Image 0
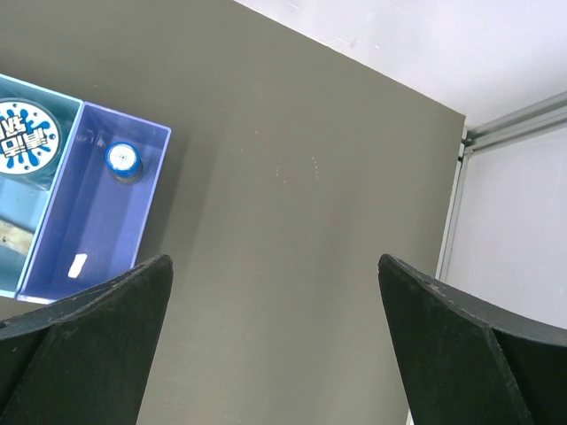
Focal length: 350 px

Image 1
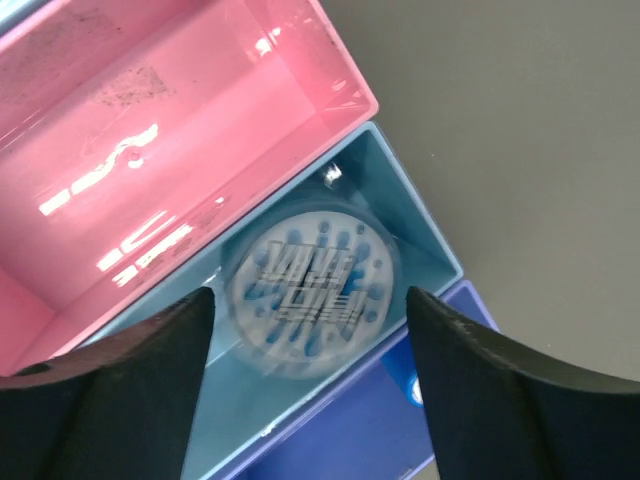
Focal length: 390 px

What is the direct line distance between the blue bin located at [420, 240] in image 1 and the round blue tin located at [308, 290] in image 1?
5.5 cm
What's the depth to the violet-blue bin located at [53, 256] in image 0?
31.6 cm
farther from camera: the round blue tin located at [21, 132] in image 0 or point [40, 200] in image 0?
Point [40, 200] in image 0
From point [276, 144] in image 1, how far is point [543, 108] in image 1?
15.8 cm
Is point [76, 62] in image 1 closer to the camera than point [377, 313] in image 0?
Yes
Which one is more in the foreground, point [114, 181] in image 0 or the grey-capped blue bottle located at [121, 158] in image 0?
The grey-capped blue bottle located at [121, 158] in image 0
